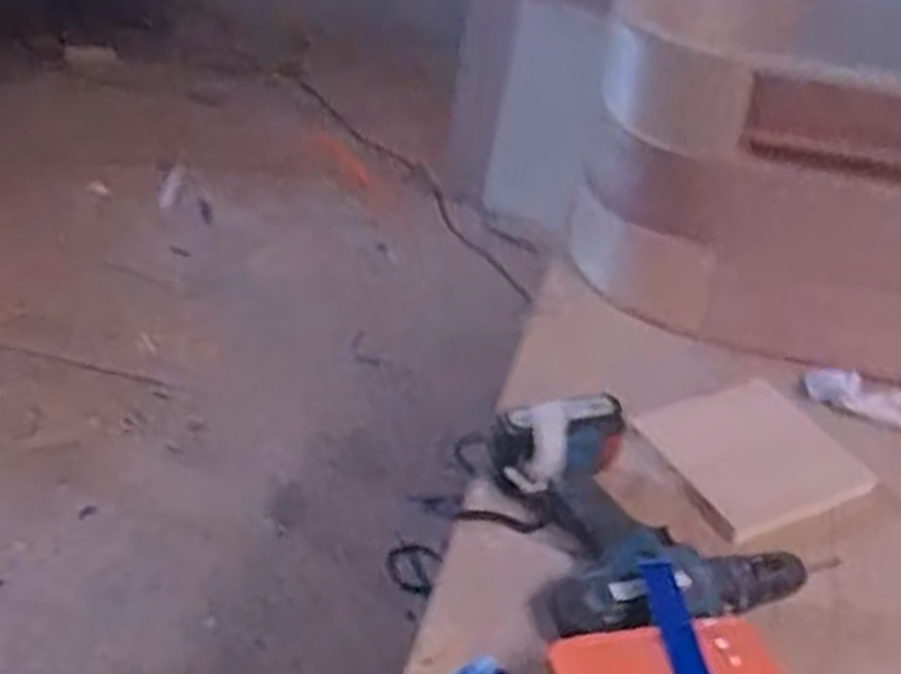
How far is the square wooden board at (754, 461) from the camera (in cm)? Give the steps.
Endpoints: (630, 419), (877, 483)
Real size ≈ 22.8 cm
Size in the image = sqrt((877 - 630)^2 + (483 - 419)^2) = 255 px
Focal length ≈ 1070 px
Distance from the camera = focal length * real size / size in the image = 1070 * 22.8 / 255 = 95.7 cm
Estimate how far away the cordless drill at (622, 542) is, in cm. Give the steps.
Endpoints: (498, 415), (805, 583)
Real size ≈ 27.5 cm
Size in the image = sqrt((805 - 498)^2 + (583 - 415)^2) = 350 px
Distance from the camera = focal length * real size / size in the image = 1070 * 27.5 / 350 = 84.1 cm
